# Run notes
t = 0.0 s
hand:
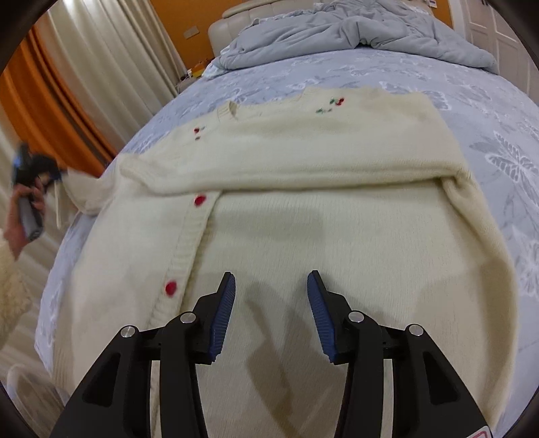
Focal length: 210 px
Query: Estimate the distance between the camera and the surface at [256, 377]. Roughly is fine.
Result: 10 centimeters
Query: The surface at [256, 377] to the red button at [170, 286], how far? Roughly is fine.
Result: 10 centimeters
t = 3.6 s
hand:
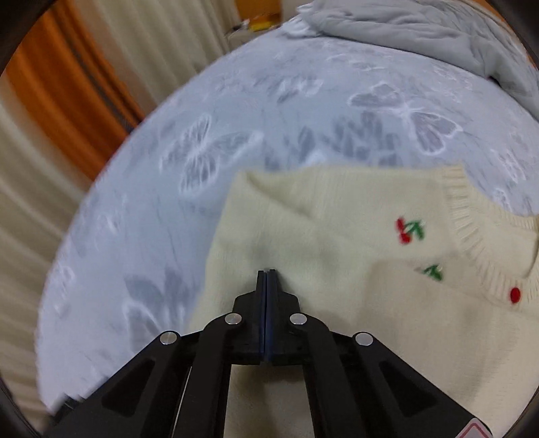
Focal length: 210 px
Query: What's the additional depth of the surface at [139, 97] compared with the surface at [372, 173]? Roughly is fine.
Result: 63 centimeters
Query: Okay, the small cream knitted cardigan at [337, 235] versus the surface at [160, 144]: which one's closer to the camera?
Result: The small cream knitted cardigan at [337, 235]
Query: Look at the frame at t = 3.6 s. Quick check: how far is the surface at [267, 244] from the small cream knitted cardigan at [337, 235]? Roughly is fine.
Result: 5 centimeters
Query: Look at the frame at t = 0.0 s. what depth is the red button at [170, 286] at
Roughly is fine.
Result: 15 centimeters
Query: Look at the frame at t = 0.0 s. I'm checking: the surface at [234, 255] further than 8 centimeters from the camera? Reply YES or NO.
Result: YES
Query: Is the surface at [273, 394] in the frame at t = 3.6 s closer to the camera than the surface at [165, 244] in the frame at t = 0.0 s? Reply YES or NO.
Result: YES
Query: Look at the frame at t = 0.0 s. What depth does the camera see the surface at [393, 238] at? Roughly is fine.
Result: 12 centimeters
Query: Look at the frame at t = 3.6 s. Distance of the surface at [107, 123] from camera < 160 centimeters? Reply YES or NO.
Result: YES
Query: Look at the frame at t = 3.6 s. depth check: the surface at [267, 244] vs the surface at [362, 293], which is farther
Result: The surface at [267, 244]
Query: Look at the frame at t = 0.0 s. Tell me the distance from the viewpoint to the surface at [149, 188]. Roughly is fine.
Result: 24 centimeters
